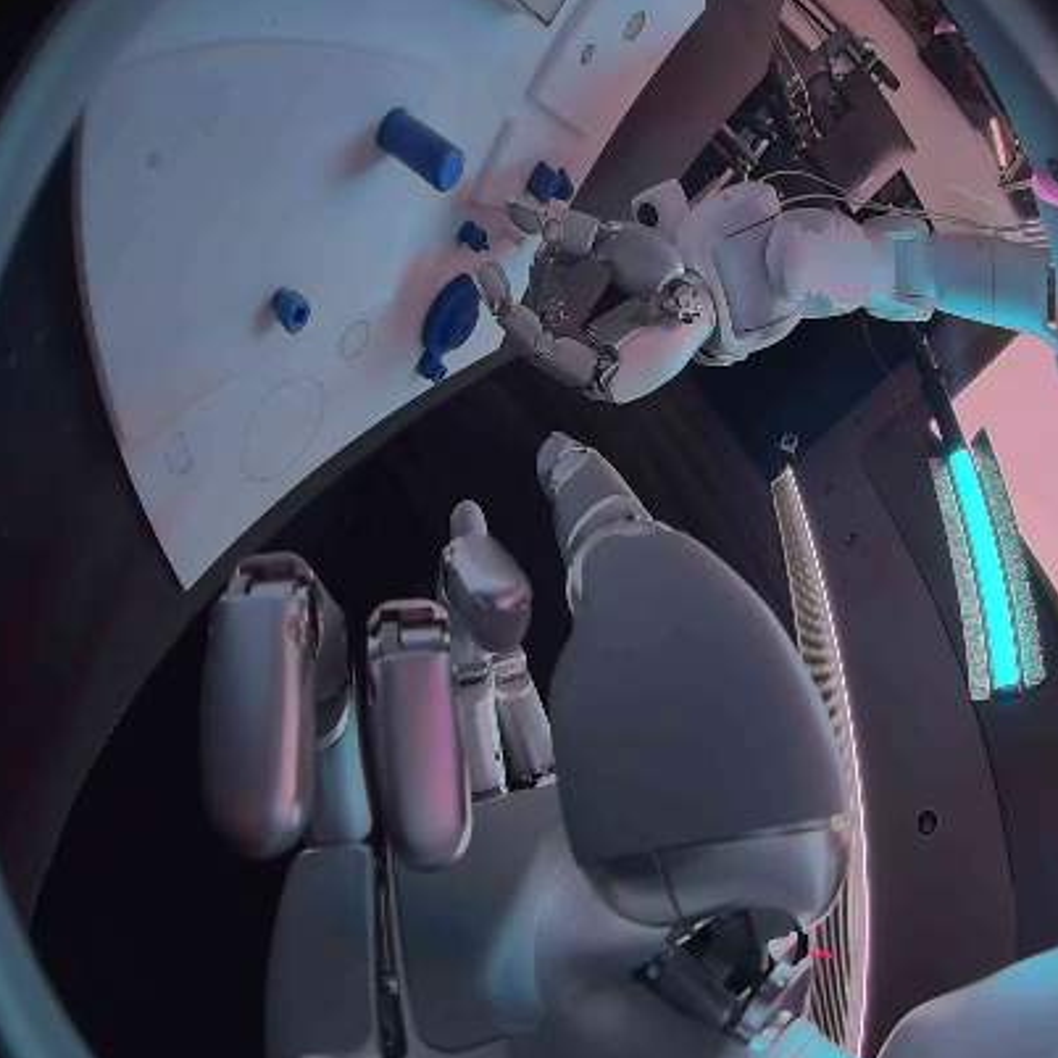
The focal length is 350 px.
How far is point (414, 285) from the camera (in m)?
0.195
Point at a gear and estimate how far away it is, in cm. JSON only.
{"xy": [448, 317], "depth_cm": 24.2}
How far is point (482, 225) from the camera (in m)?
0.208
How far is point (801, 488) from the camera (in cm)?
299.5
